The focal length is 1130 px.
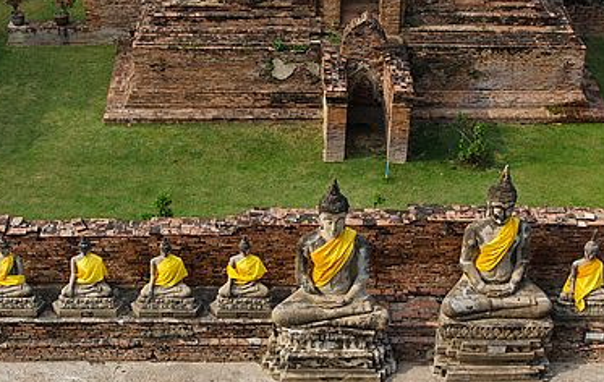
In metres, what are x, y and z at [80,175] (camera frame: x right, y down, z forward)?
(-3.87, -0.25, 19.97)

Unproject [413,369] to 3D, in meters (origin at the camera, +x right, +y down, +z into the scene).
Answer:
(1.40, 2.24, 13.96)

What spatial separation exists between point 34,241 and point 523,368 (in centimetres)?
626

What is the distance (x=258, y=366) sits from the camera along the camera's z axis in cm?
1402

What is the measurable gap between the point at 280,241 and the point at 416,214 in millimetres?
1733

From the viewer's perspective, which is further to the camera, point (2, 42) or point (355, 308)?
point (2, 42)

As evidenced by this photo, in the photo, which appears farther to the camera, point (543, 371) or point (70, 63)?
point (70, 63)

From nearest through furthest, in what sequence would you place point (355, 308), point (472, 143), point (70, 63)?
point (355, 308) < point (472, 143) < point (70, 63)

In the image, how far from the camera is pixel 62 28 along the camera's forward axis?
24.4 m

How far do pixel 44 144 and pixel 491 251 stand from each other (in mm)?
10378

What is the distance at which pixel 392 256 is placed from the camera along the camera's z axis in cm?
1419

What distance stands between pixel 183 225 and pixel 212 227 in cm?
36

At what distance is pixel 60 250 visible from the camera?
14.2 meters

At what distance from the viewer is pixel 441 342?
1365cm

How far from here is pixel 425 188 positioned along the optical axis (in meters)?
19.4

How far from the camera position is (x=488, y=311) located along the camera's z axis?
13415 mm

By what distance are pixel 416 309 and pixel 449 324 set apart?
0.74 metres

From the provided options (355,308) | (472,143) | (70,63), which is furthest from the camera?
(70,63)

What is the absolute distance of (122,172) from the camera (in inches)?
789

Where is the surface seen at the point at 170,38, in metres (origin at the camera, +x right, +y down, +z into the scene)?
(-2.37, -2.76, 20.92)

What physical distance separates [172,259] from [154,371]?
1447 mm

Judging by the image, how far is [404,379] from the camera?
543 inches

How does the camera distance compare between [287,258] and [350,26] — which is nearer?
[287,258]
